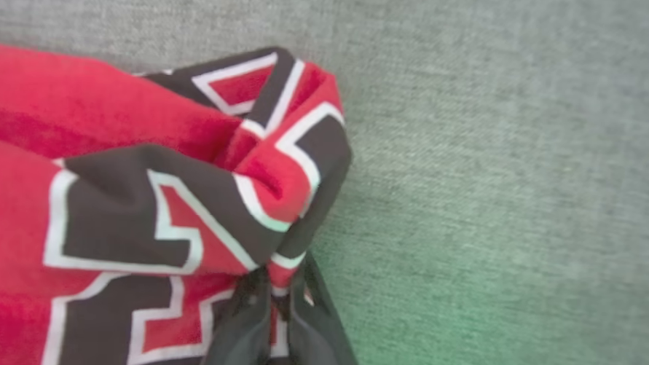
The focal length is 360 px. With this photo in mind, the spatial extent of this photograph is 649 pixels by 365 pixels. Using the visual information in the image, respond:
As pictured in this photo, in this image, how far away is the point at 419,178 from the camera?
0.095m

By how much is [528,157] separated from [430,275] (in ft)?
0.123

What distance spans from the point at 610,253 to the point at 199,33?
0.117m

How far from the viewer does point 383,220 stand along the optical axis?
0.094 meters

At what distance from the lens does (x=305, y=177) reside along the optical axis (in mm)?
68

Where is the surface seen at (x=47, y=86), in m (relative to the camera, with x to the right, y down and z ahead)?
(-0.062, -0.022, 0.074)

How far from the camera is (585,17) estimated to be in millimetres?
99

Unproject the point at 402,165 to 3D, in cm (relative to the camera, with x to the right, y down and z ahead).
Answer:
(1.9, -0.4, 9.5)

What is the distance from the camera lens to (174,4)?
0.295 feet

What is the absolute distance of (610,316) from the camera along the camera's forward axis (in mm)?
99

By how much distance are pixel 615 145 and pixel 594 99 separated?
0.041ft

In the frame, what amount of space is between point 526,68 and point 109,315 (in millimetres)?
115

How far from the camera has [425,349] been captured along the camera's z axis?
0.095 m

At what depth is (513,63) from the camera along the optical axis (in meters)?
0.097

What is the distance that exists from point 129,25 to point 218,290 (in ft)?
0.234

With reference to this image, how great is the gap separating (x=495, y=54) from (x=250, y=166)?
0.069m

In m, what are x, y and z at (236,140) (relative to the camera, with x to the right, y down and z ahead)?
(-0.018, -0.009, 0.073)

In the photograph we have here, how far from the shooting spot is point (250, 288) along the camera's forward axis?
0.076 m
